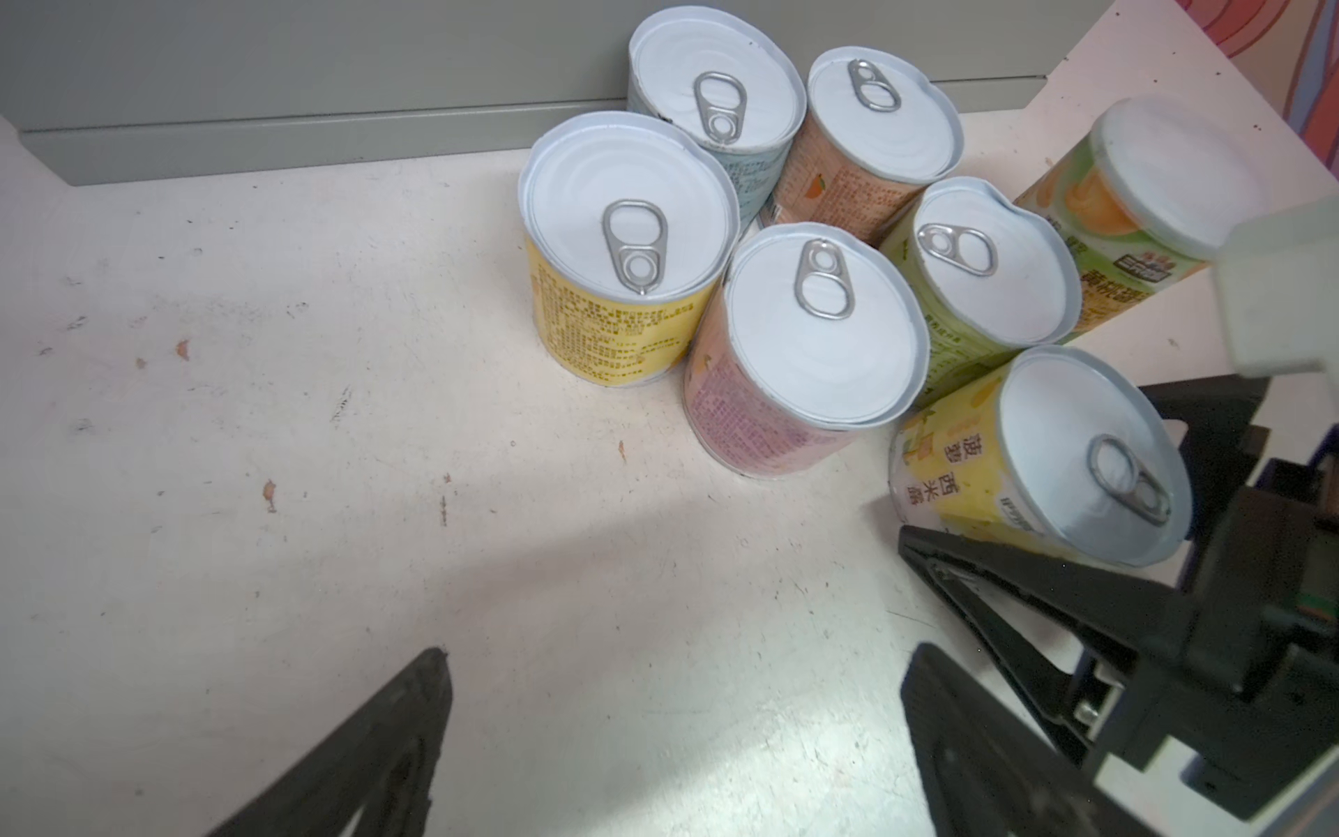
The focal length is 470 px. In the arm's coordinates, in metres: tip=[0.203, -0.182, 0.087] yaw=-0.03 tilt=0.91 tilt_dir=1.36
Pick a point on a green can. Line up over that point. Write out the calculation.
Green can: at (983, 259)
Going straight down, the gripper lands at: (619, 662)
Error right in the image ≈ 0.130 m
Error up in the image ≈ 0.134 m
Image right, in the arm's axes = (cos(yaw), sin(yaw)) = (cos(-0.03), sin(-0.03)) = (1.000, -0.030)
Image up, in the arm's axes = (-sin(yaw), cos(yaw)) = (0.030, 1.000)
Move = error right × image right + error up × image up = 0.130 × (1.000, -0.030) + 0.134 × (0.030, 1.000) = (0.134, 0.130) m
Target = tip + move = (0.203, -0.182) + (0.134, 0.130) = (0.337, -0.052) m
Length of the move = √(0.134² + 0.130²) = 0.187 m
Lined up before moving (within 0.02 m)? 0.187 ≥ 0.02, so no
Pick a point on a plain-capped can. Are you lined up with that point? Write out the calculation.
Plain-capped can: at (876, 146)
Going straight down, the gripper lands at: (619, 662)
Error right in the image ≈ 0.091 m
Error up in the image ≈ 0.182 m
Image right, in the arm's axes = (cos(yaw), sin(yaw)) = (cos(-0.03), sin(-0.03)) = (1.000, -0.030)
Image up, in the arm's axes = (-sin(yaw), cos(yaw)) = (0.030, 1.000)
Move = error right × image right + error up × image up = 0.091 × (1.000, -0.030) + 0.182 × (0.030, 1.000) = (0.096, 0.179) m
Target = tip + move = (0.203, -0.182) + (0.096, 0.179) = (0.299, -0.003) m
Length of the move = √(0.096² + 0.179²) = 0.203 m
Lined up (within 0.02 m)? 0.203 ≥ 0.02, so no
